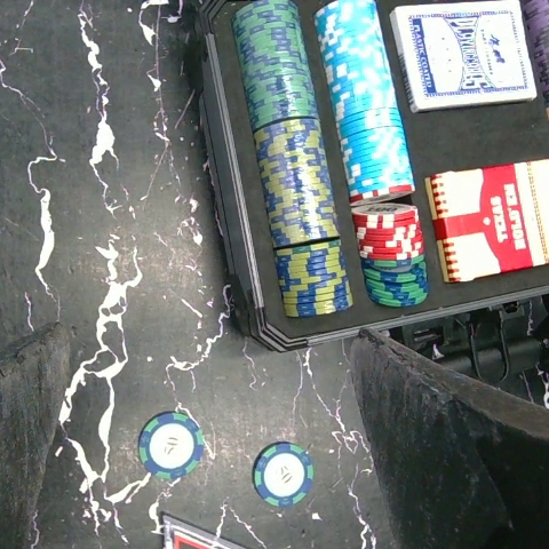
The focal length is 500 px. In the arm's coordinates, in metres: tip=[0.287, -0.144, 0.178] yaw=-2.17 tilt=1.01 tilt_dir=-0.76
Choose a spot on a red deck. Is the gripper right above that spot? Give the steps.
Red deck: at (498, 217)
Spot straight below the gripper: (148, 335)
Error right in the image: about 0.203 m
Error up in the image: about 0.071 m
Image right, in the arm's axes = (cos(yaw), sin(yaw)) = (cos(-2.17), sin(-2.17)) = (-0.564, -0.826)
Image up, in the arm's axes = (-sin(yaw), cos(yaw)) = (0.826, -0.564)
Move = error right * image right + error up * image up = 0.203 * (-0.564, -0.826) + 0.071 * (0.826, -0.564) = (-0.056, -0.208) m
Target = tip + move = (0.287, -0.144) + (-0.056, -0.208) = (0.231, -0.352) m
Distance to move = sqrt((-0.056)^2 + (-0.208)^2) = 0.215 m
Lined up (within 0.02 m)? 0.215 >= 0.02, so no
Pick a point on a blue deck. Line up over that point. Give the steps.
Blue deck: at (463, 54)
Spot straight below the gripper: (148, 335)
Error right in the image: about 0.185 m
Error up in the image: about 0.174 m
Image right, in the arm's axes = (cos(yaw), sin(yaw)) = (cos(-2.17), sin(-2.17)) = (-0.564, -0.826)
Image up, in the arm's axes = (-sin(yaw), cos(yaw)) = (0.826, -0.564)
Move = error right * image right + error up * image up = 0.185 * (-0.564, -0.826) + 0.174 * (0.826, -0.564) = (0.039, -0.251) m
Target = tip + move = (0.287, -0.144) + (0.039, -0.251) = (0.326, -0.395) m
Distance to move = sqrt(0.039^2 + (-0.251)^2) = 0.254 m
Lined up already (within 0.02 m)? 0.254 >= 0.02, so no
